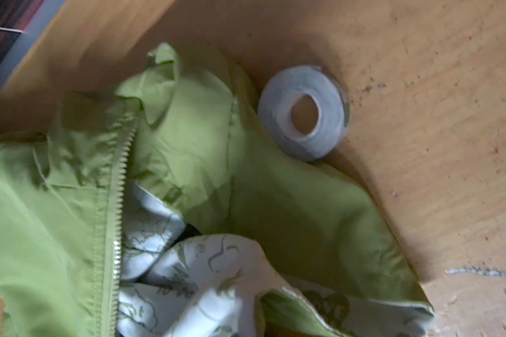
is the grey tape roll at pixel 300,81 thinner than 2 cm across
nope

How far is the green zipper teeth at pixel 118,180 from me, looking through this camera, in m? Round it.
~0.20 m

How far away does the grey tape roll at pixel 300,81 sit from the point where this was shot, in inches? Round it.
~8 in

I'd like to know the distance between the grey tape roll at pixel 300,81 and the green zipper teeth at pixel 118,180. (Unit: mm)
~123 mm

